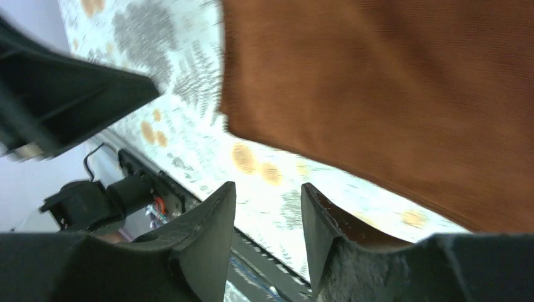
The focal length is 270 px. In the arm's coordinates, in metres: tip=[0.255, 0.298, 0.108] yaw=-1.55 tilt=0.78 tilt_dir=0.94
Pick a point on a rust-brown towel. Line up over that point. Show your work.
Rust-brown towel: pixel (379, 86)
Spot straight below the gripper: (341, 136)
Error right in the image ≈ 0.022 m
Error up in the image ≈ 0.042 m
Image right, in the arm's axes = (cos(yaw), sin(yaw)) = (cos(-1.55), sin(-1.55)) = (0.021, -1.000)
Image up, in the arm's axes = (-sin(yaw), cos(yaw)) = (1.000, 0.021)
Move = error right × image right + error up × image up = 0.022 × (0.021, -1.000) + 0.042 × (1.000, 0.021) = (0.042, -0.021) m
New position = tip + move = (0.255, 0.298) + (0.042, -0.021) = (0.297, 0.277) m
Length of the move = √(0.042² + (-0.021)²) = 0.047 m
Lined up before moving (within 0.02 m)? 0.047 ≥ 0.02, so no
